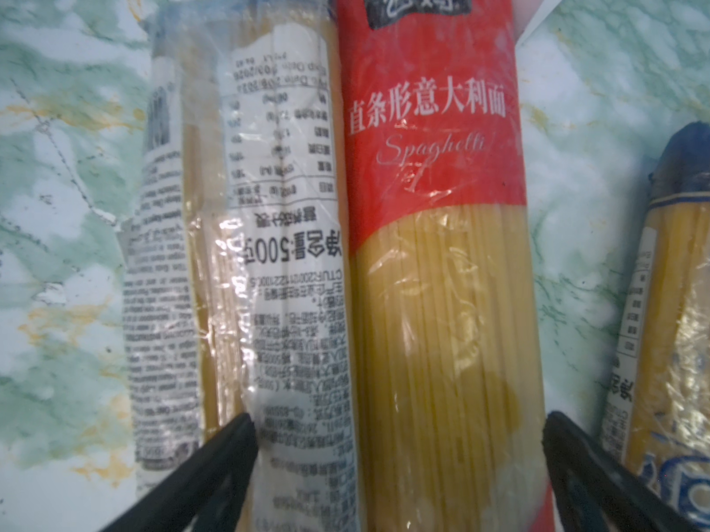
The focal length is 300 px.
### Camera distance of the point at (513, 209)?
10.1 centimetres.

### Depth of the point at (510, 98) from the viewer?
10.2 centimetres.

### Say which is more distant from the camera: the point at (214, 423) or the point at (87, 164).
The point at (87, 164).

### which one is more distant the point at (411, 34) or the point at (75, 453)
The point at (75, 453).

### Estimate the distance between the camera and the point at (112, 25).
14.3 centimetres.

